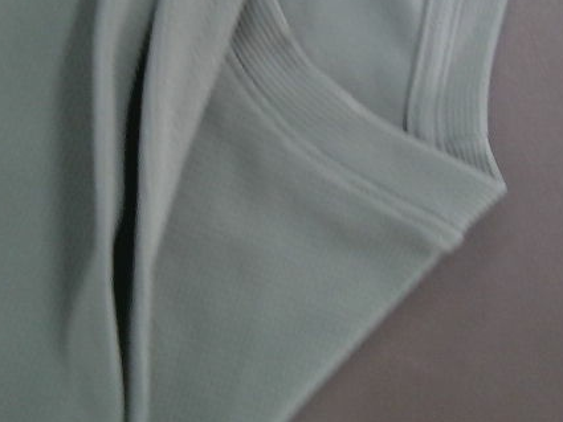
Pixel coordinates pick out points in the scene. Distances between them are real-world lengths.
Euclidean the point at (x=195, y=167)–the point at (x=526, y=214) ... 10 cm
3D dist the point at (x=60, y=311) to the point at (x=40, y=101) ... 6 cm
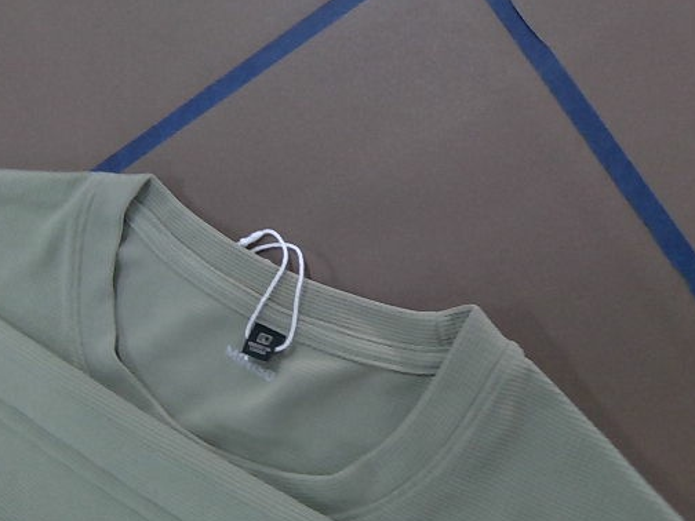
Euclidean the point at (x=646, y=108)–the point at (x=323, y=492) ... 20 cm
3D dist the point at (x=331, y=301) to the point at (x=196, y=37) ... 14 cm
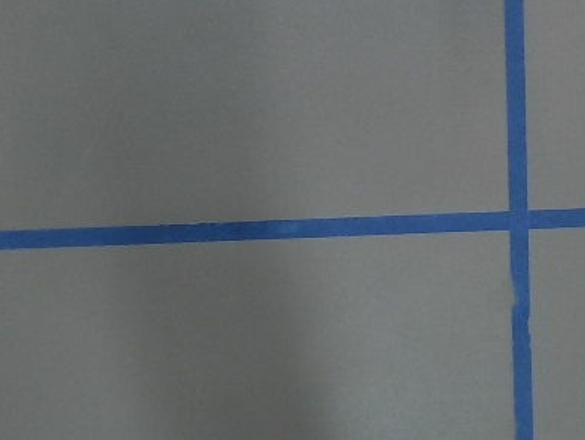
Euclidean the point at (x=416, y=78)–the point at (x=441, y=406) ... 17 cm
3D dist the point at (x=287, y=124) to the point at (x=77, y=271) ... 13 cm
